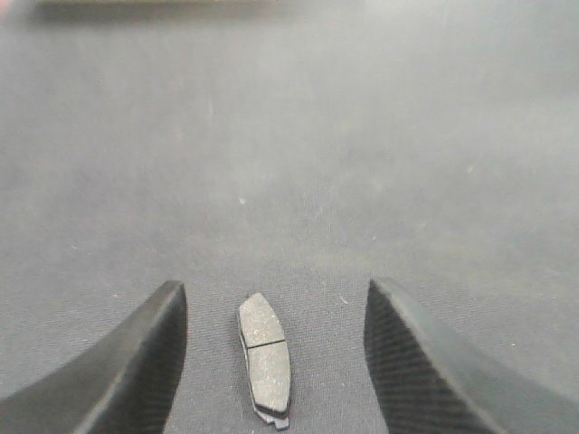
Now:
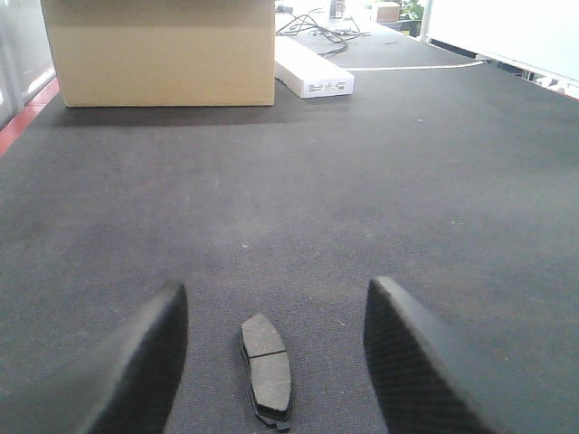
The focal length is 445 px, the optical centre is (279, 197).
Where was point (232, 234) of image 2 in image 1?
[229, 184]
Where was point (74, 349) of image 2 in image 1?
[66, 332]
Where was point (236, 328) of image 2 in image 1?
[234, 307]
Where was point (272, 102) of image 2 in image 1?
out of view
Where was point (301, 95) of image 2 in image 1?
out of view
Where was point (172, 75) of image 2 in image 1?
out of view
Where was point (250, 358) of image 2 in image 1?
[248, 348]
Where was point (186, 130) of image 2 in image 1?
[174, 33]
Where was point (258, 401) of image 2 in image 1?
[256, 400]
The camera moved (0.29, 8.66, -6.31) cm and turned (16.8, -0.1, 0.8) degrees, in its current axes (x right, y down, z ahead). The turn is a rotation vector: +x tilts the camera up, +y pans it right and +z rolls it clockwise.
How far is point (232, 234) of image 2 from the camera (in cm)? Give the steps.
Match in image 1: (229, 184)
Lens distortion: small
Corrected for the turn = (229, 184) rotated by (-16.8, 0.1, -0.8) degrees = (229, 318)
Disparity in y = 318 - 234 = 84 px
Pixels from centre = 318 - 197 = 121 px
Depth = (focal length × move down - pixels from centre × move ahead) / disparity = (445 × 8.66 - 121 × (-6.31)) / 84 = (3853.7 - (-763.51)) / 84 = 4617.21 / 84 = 55.0 cm
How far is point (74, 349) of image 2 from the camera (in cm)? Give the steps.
Match in image 1: (66, 332)
Lens distortion: small
Corrected for the turn = (66, 332) rotated by (-16.8, 0.1, -0.8) degrees = (38, 497)
Disparity in y = 497 - 349 = 148 px
Pixels from centre = 497 - 197 = 300 px
Depth = (focal length × move down - pixels from centre × move ahead) / disparity = (445 × 8.66 - 300 × (-6.31)) / 148 = (3853.7 - (-1893)) / 148 = 5746.7 / 148 = 38.8 cm
